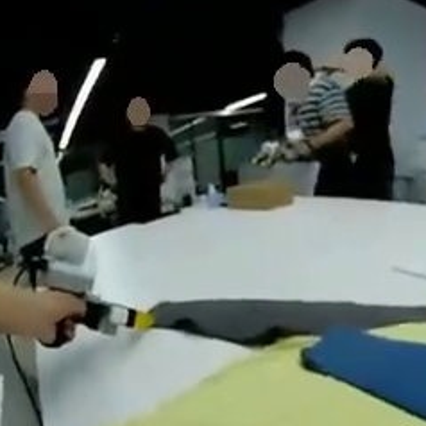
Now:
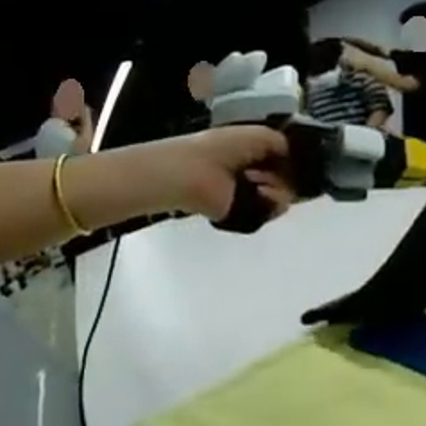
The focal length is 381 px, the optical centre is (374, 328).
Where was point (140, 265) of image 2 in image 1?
[106, 267]
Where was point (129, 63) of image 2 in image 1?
[103, 60]
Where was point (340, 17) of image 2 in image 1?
[315, 24]
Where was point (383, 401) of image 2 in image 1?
[331, 420]
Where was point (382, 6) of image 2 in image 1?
[356, 15]
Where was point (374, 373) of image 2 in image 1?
[323, 391]
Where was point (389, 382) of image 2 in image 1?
[337, 400]
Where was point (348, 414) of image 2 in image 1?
out of view
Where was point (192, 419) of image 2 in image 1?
out of view
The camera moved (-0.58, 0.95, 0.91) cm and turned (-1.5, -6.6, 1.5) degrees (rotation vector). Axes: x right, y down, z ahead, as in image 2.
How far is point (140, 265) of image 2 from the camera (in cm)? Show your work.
Same point in image 1: (106, 267)
Lens distortion: too large to triangulate
Estimated depth ≈ 85.2 cm
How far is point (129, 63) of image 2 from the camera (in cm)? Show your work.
Same point in image 1: (103, 60)
Lens distortion: too large to triangulate
Estimated depth ≈ 267.9 cm
